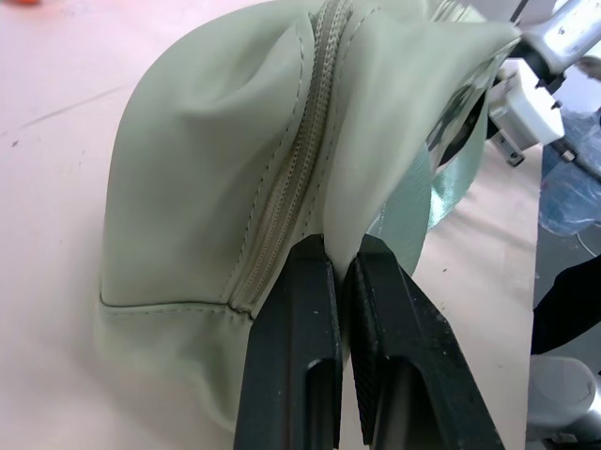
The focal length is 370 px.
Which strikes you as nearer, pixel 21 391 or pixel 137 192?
pixel 137 192

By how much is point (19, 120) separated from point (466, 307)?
0.342m

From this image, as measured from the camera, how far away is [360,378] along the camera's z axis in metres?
0.069

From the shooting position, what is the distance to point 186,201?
0.333ft

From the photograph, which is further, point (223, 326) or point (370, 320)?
point (223, 326)

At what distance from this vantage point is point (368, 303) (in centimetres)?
6.6

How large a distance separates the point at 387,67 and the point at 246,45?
0.037 metres

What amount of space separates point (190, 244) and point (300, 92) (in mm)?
52

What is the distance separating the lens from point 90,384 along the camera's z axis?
0.532 feet

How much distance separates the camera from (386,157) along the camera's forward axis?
0.078m

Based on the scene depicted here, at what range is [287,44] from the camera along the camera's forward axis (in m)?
0.090

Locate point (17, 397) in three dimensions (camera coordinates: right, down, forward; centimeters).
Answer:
(-12.2, 7.4, 15.4)

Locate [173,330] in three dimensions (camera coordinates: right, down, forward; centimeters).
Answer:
(-4.4, 3.6, 12.4)

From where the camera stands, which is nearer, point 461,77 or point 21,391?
point 461,77

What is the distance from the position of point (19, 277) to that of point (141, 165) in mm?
145

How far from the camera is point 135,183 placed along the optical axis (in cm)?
9.9

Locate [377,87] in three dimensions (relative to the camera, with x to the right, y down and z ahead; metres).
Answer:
(0.016, -0.030, 0.081)

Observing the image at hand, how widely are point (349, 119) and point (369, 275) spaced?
0.035 metres

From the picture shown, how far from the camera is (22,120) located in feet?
0.860

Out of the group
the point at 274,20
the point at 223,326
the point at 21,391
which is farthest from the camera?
the point at 21,391

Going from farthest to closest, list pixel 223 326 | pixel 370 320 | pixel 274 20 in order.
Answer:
pixel 223 326 > pixel 274 20 > pixel 370 320

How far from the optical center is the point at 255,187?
0.103m

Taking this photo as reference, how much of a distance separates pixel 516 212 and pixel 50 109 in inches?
15.92
